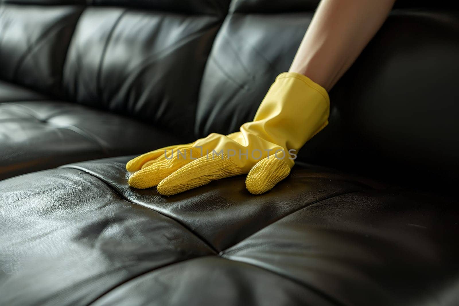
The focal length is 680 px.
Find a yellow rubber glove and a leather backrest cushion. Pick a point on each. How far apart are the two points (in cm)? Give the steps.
Yellow rubber glove: at (243, 146), depth: about 80.6 cm
Leather backrest cushion: at (141, 62), depth: about 119.5 cm
Gap in the image plane: about 22.8 cm
Depth gap = 119.5 - 80.6 = 38.9 cm
Total distance = sqrt(gap in the image plane^2 + depth gap^2) = sqrt(22.8^2 + 38.9^2) = 45.1 cm
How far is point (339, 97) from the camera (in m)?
0.889
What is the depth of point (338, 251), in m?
0.609
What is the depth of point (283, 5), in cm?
101.5
